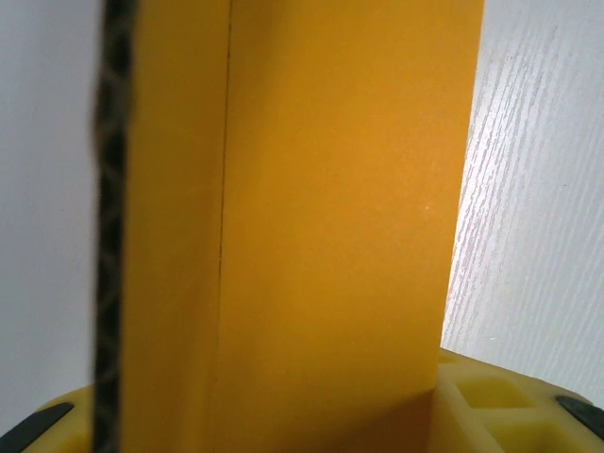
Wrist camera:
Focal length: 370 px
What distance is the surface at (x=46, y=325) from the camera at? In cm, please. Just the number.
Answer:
16.4
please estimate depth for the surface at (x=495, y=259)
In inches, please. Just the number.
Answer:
6.6
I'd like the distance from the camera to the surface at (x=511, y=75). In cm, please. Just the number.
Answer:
15.7
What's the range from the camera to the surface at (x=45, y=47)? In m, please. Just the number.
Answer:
0.150
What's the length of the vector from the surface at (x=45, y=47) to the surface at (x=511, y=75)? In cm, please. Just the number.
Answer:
19.5
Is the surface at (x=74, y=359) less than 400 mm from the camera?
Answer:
yes
